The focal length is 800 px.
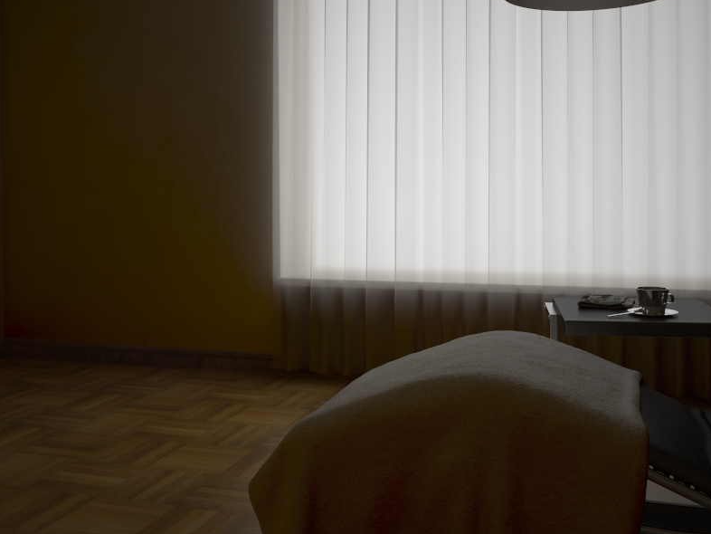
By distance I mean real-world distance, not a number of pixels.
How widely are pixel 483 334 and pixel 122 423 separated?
1663mm

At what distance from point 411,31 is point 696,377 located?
193 centimetres

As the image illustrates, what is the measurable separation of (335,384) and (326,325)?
28 centimetres

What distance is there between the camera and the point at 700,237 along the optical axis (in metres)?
3.27

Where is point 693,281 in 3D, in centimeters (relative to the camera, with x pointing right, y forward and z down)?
(140, 330, 6)

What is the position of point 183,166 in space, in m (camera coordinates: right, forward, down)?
(-0.88, 4.09, -0.51)

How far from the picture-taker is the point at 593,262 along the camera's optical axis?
3381 mm

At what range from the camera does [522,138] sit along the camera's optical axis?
3.46 meters

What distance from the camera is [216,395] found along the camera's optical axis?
142 inches

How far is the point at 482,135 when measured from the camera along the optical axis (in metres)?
3.52

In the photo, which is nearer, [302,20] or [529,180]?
[529,180]

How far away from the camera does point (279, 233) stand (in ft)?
12.7

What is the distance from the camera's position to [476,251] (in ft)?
11.7

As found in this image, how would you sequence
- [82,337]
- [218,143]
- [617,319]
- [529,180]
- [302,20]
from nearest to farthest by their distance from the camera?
[617,319], [529,180], [302,20], [218,143], [82,337]

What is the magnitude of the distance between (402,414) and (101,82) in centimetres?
310

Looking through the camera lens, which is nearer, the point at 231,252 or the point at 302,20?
the point at 302,20

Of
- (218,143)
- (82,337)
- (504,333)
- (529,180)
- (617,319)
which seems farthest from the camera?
(82,337)

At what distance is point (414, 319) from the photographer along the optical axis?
12.1 feet

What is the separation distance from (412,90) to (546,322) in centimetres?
119

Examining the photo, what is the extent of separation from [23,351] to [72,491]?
2.22 m

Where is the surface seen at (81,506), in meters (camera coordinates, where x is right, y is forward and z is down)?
(-0.79, 2.41, 0.69)

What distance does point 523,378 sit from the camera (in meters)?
1.76

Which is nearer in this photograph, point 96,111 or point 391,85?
point 391,85
